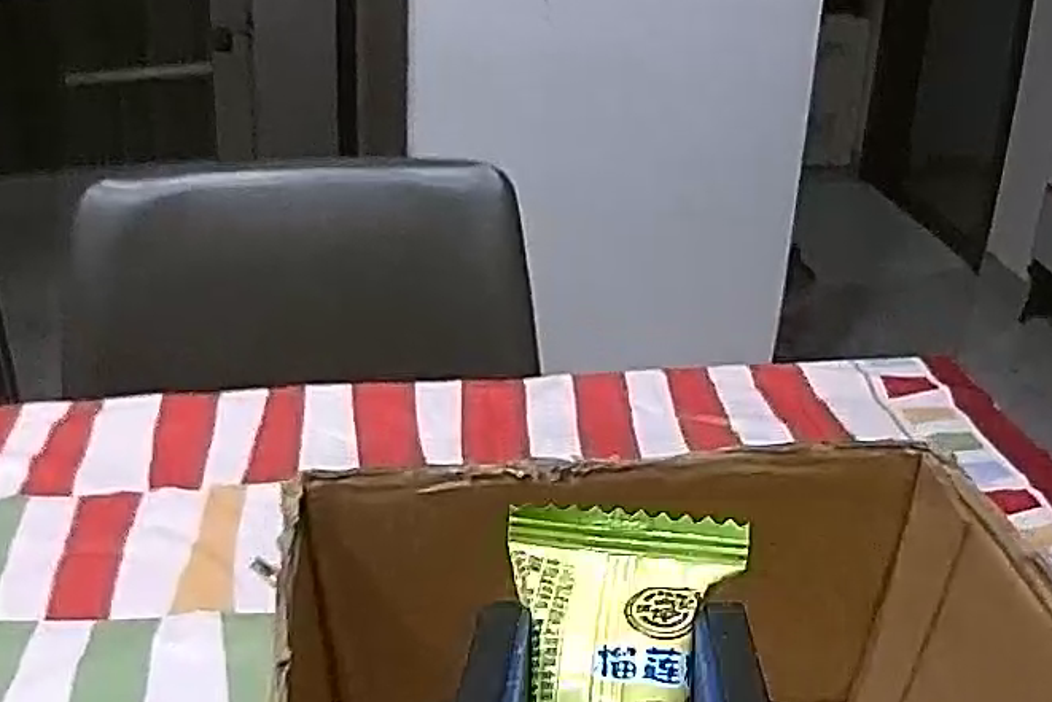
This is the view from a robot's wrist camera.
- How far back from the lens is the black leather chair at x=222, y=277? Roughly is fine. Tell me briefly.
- Estimated at 0.72 metres.
